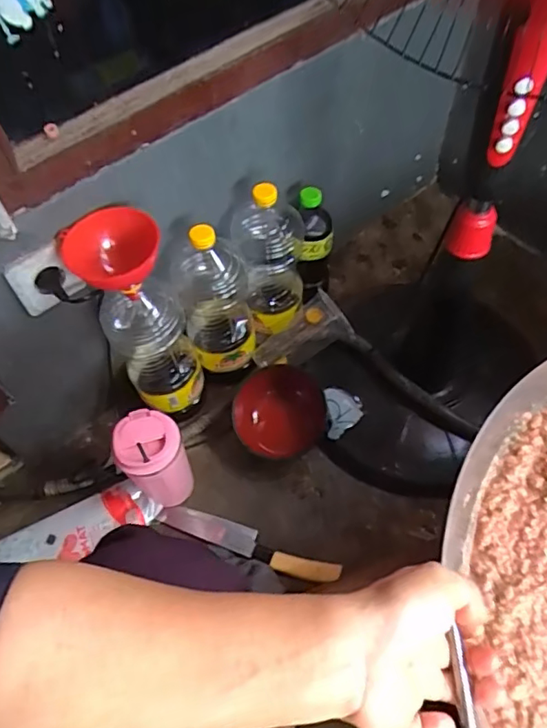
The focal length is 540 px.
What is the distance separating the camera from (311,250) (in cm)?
85.2

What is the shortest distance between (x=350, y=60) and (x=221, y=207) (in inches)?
10.07

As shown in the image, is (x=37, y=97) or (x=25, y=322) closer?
(x=37, y=97)

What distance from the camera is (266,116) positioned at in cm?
71.2

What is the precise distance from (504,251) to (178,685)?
99.0cm

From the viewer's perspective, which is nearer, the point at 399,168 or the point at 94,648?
the point at 94,648

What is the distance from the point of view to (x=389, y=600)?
28.0 cm

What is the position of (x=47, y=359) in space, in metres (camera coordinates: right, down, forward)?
(-0.312, -0.006, 0.749)

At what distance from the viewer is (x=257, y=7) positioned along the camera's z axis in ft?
1.952

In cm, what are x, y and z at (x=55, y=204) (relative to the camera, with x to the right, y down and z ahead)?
(-24.0, -17.6, 59.8)

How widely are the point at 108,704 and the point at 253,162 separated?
0.672 metres

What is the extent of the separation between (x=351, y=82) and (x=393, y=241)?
366 mm

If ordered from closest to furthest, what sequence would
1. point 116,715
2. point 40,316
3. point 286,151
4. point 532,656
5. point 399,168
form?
point 116,715 < point 532,656 < point 40,316 < point 286,151 < point 399,168

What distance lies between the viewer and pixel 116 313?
73.5 centimetres

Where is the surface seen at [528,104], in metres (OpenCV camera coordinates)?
(0.215, -0.219, 0.458)

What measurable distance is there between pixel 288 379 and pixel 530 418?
14.97 inches

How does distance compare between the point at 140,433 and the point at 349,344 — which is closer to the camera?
the point at 140,433

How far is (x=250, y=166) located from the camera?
758 millimetres

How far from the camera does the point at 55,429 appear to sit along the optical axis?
2.804ft

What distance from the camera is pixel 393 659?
10.63 inches

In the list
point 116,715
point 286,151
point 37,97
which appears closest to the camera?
point 116,715

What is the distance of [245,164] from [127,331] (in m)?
0.282

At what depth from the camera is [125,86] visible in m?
0.595
